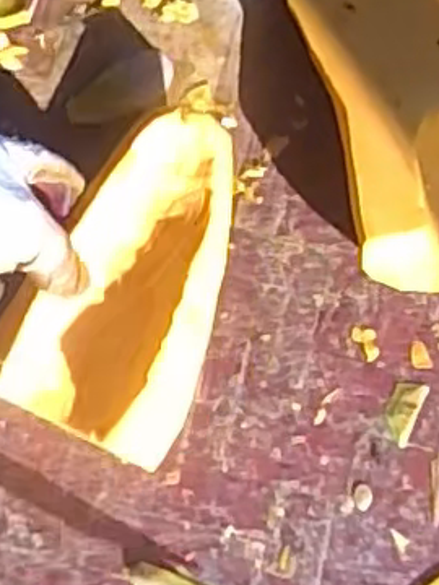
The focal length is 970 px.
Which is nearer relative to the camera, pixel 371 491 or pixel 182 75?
pixel 371 491

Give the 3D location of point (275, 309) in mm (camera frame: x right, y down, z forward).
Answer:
(30, 9, 523)

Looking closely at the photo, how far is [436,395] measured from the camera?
0.506m

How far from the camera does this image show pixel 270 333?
52.0 centimetres

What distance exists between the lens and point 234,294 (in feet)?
1.721

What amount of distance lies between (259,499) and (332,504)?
0.037m

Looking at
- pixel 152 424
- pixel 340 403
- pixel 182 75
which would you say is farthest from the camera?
pixel 182 75

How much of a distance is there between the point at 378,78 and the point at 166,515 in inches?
9.72

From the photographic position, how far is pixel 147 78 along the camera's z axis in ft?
1.830

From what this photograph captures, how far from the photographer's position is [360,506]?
49.6 centimetres

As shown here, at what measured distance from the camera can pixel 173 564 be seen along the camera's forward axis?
1.618 ft

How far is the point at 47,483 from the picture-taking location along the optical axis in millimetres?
508

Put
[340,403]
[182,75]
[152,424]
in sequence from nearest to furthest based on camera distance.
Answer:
[152,424]
[340,403]
[182,75]

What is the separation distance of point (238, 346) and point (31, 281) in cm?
11.4

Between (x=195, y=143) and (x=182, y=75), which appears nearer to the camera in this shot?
(x=195, y=143)

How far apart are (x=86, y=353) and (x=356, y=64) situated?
203 millimetres

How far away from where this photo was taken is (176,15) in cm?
57.1

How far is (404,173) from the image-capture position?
465mm

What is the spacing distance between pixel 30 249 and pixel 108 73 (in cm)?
15.3

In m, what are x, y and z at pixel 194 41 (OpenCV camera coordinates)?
(-0.015, -0.149, 0.568)

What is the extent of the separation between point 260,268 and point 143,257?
69 millimetres

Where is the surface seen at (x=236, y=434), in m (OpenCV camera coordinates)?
(0.009, 0.073, 0.508)

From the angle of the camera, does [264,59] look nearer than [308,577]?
No
